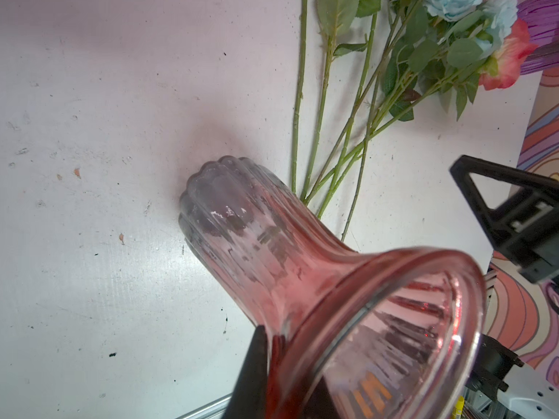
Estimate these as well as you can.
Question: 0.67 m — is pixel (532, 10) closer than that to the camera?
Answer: yes

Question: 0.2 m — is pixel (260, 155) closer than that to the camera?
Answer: no

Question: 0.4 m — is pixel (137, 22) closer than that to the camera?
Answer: yes

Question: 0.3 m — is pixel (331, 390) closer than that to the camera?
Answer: yes

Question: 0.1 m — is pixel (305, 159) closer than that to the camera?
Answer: no

